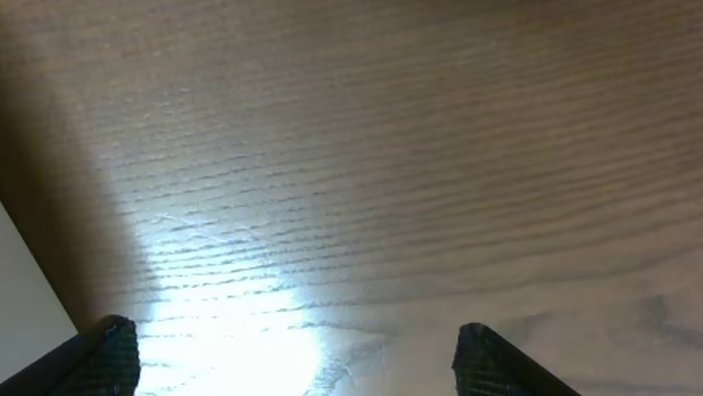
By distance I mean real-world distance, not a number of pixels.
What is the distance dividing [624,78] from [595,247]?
7.8cm

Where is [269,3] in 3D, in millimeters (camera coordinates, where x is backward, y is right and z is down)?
(-209, -34, -81)

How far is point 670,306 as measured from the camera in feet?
0.886

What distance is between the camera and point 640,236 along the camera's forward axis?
0.258m

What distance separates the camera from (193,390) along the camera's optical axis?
250 mm

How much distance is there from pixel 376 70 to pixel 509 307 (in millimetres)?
130

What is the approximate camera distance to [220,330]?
0.244 m

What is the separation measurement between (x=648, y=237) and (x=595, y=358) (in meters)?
0.065

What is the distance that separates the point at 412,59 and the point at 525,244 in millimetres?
101

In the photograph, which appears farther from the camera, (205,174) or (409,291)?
(409,291)

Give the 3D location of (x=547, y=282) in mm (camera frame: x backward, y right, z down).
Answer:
(-259, 92, 40)

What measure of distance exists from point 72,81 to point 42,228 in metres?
0.068

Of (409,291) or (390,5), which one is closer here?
(390,5)

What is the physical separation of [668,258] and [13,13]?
12.39 inches

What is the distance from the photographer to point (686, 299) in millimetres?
270

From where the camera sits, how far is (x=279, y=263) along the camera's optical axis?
239 millimetres

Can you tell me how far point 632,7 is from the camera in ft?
0.753

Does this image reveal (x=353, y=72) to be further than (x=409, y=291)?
No

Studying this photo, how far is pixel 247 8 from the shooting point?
0.208 metres

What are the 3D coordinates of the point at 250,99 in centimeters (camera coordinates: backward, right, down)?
(-21.8, -4.4, -4.3)

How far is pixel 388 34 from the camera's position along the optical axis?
0.219 metres
